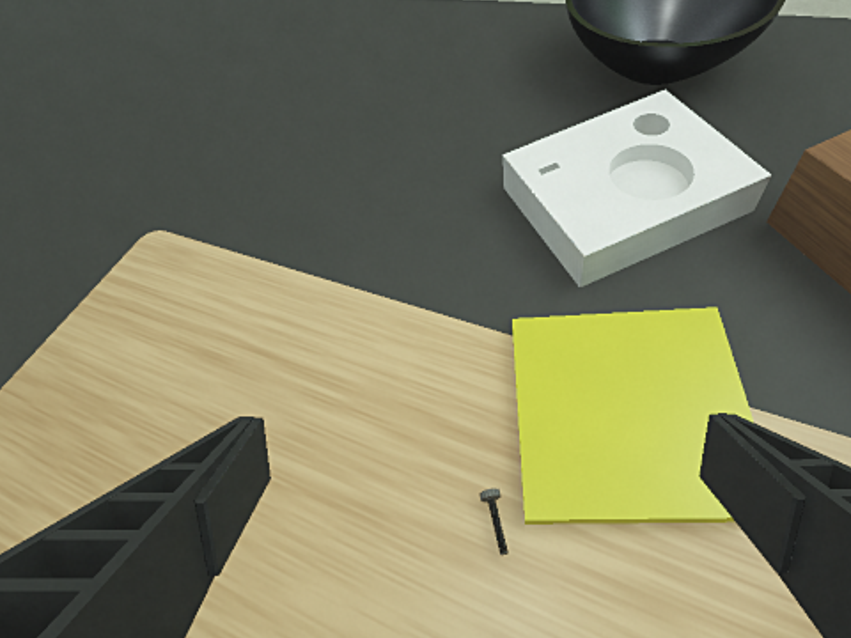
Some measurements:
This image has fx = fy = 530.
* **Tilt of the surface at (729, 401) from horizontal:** 0°
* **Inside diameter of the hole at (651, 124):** 2.2 cm
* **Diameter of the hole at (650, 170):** 4.8 cm
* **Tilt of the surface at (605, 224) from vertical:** 90°
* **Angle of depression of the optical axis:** 55°
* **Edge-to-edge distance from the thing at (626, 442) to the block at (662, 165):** 2.5 cm
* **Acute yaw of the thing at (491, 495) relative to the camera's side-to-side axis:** 80°
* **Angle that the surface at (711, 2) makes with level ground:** 48°
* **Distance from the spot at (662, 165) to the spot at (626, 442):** 18.3 cm
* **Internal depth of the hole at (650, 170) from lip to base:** 1.2 cm
